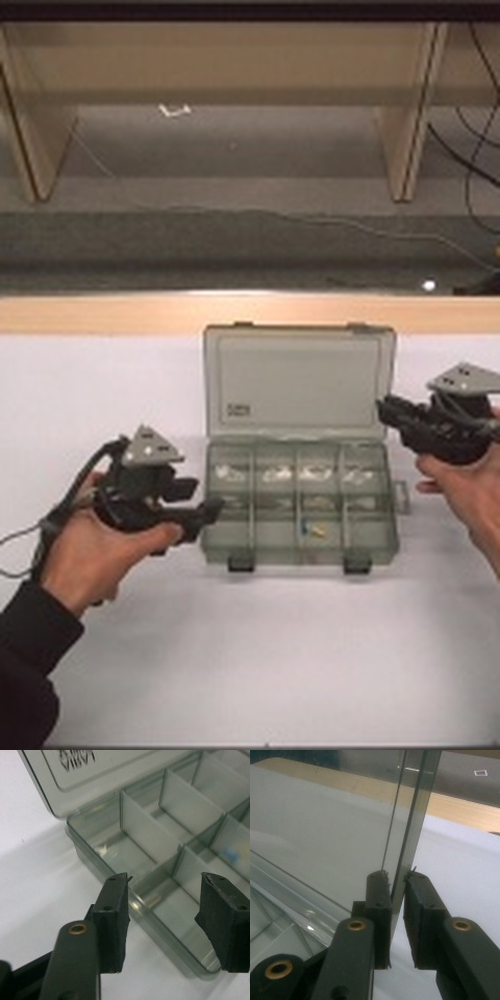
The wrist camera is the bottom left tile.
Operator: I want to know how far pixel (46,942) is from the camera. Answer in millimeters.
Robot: 158 mm
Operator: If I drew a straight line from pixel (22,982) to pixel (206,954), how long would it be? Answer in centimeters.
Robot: 12.5 cm
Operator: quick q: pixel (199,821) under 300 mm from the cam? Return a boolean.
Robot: True
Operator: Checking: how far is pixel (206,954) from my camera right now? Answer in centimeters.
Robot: 15.3 cm
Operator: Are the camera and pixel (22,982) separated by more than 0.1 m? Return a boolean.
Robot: False
